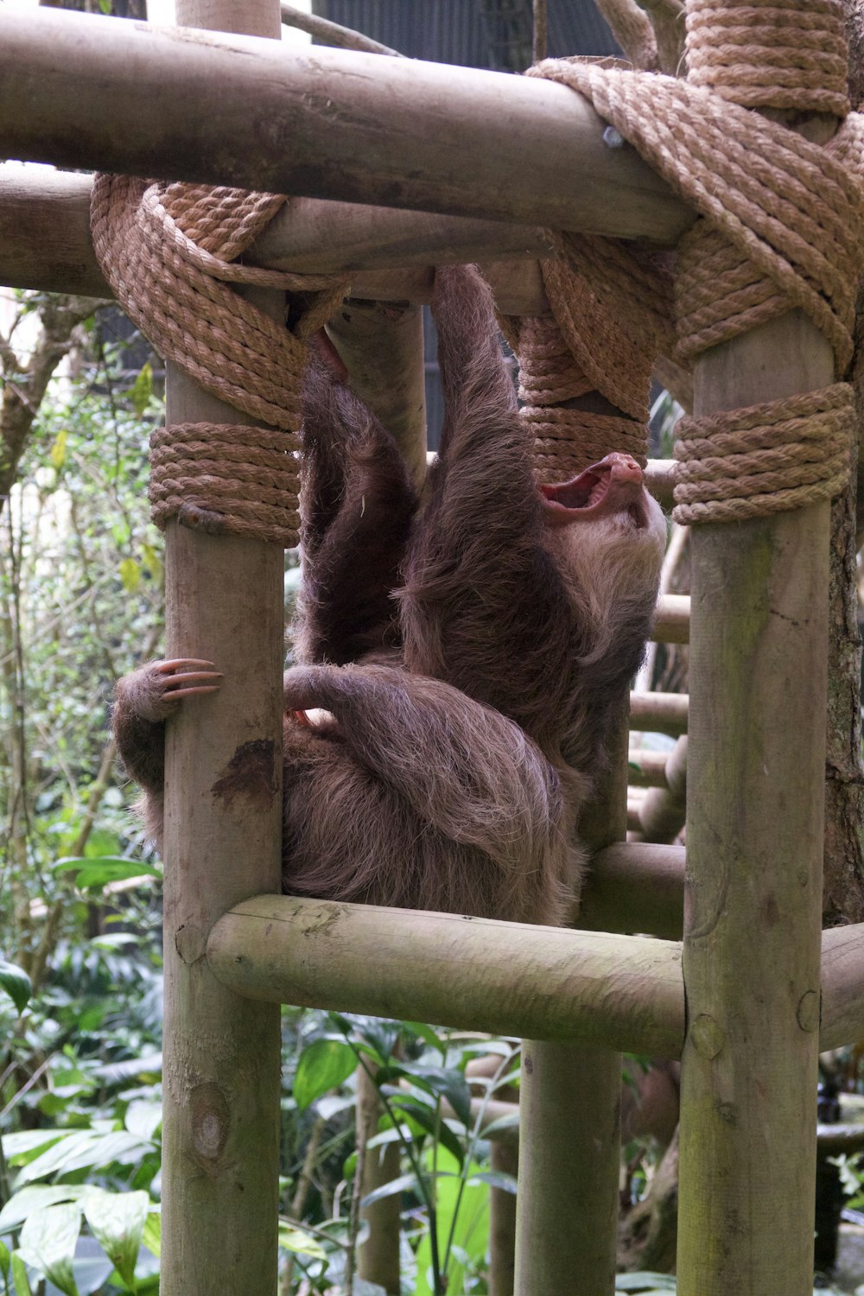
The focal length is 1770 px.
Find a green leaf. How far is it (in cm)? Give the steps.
Location: (85, 1153)
Edge pixels: (20, 1172), (150, 1143)
Size in pixels = √((150 − 20)² + (1172 − 1143)²) = 133 px
True size ≈ 18.8 cm
Depth = focal length × true size ÷ size in pixels = 1770 × 18.8 ÷ 133 = 250.2 cm
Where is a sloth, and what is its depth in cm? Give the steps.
Location: (439, 651)
Edge pixels: (388, 905), (480, 277)
Size in pixels = √((480 − 388)² + (905 − 277)²) = 635 px
True size ≈ 73.9 cm
Depth = focal length × true size ÷ size in pixels = 1770 × 73.9 ÷ 635 = 206.0 cm
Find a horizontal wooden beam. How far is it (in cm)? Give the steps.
Location: (456, 969)
Edge pixels: (207, 943), (682, 1000)
Size in pixels = √((682 − 207)² + (1000 − 943)²) = 478 px
True size ≈ 41.3 cm
Depth = focal length × true size ÷ size in pixels = 1770 × 41.3 ÷ 478 = 152.9 cm
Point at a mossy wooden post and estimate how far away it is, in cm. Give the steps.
Location: (755, 865)
Edge pixels: (747, 1292), (763, 328)
Size in pixels = √((763 − 747)² + (1292 − 328)²) = 964 px
True size ≈ 80.2 cm
Depth = focal length × true size ÷ size in pixels = 1770 × 80.2 ÷ 964 = 147.3 cm
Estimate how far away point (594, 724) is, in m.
2.098
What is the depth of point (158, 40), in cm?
142.0
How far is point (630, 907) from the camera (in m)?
2.124
